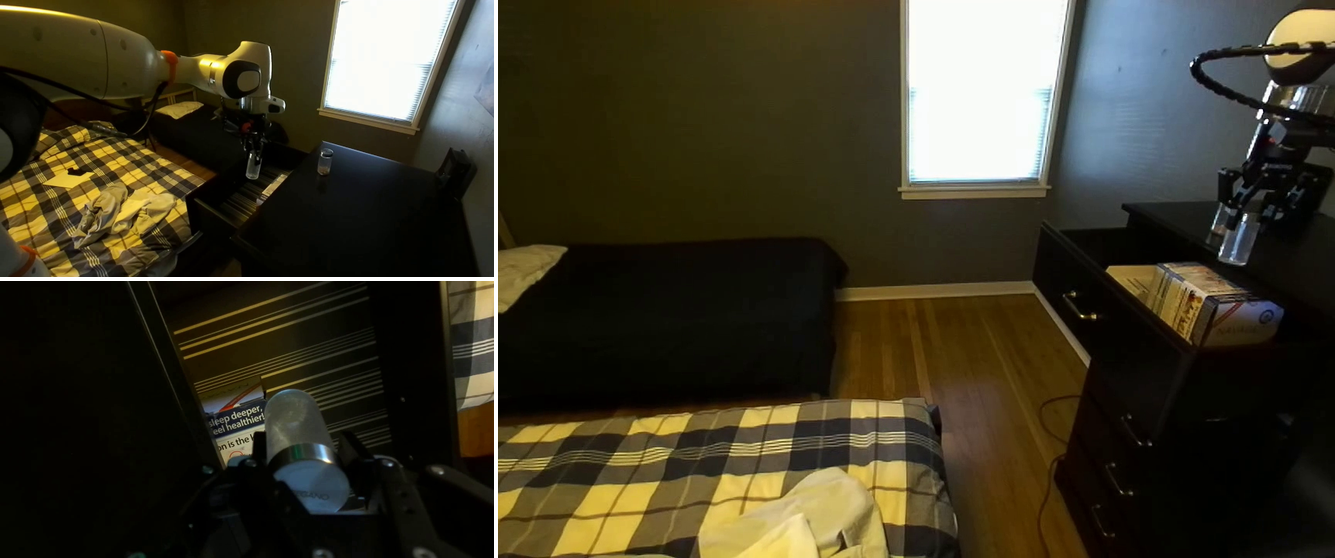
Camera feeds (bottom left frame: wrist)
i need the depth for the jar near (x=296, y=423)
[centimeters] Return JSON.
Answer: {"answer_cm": 16}
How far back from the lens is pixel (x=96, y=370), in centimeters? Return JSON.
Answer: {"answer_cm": 24}
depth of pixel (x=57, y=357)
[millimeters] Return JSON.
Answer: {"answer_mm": 234}
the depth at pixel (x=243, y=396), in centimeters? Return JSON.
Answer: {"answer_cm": 34}
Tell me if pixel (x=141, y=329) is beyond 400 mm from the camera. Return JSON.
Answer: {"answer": false}
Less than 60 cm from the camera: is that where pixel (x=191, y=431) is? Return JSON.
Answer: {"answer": true}
